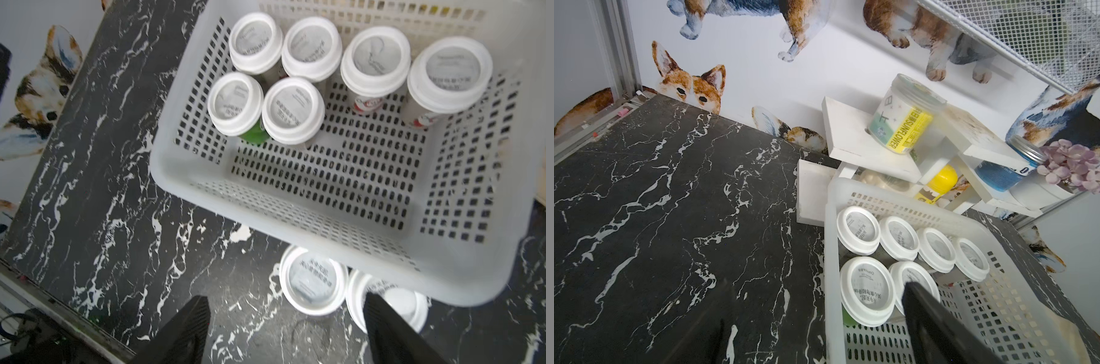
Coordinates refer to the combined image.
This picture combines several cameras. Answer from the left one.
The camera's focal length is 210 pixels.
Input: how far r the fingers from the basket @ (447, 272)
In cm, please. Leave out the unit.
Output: 16.0
